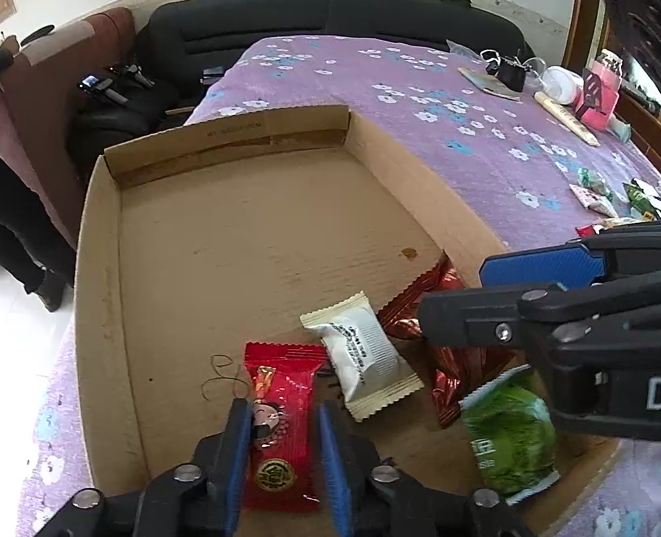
<question>How far is the point at x=253, y=498 from me, looking through this camera (inches)? Roughly is fine.</question>
<answer>4</answer>
<question>What is the depth value of the point at x=302, y=113 (inches)? Roughly is fine.</question>
<answer>10</answer>
<question>Please report the distance between the lens and the point at x=319, y=530. Give it in inches. Roughly is fine.</question>
<answer>4</answer>
<question>For my depth test, please say which of the point at x=220, y=410 and the point at x=181, y=77 is the farther object.</question>
<answer>point at x=181, y=77</answer>
